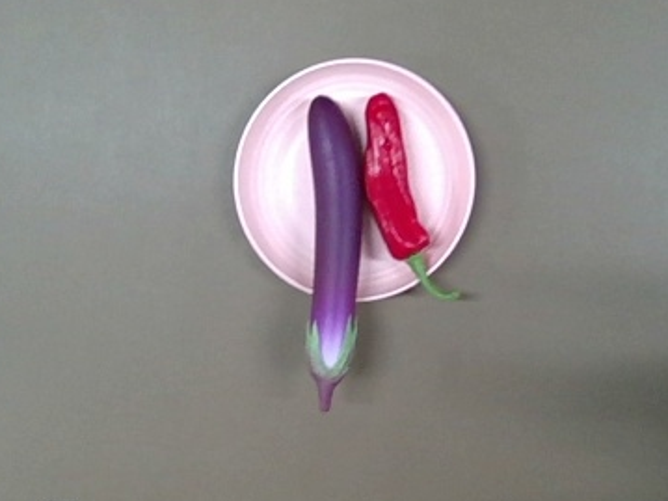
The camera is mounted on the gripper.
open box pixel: not visible
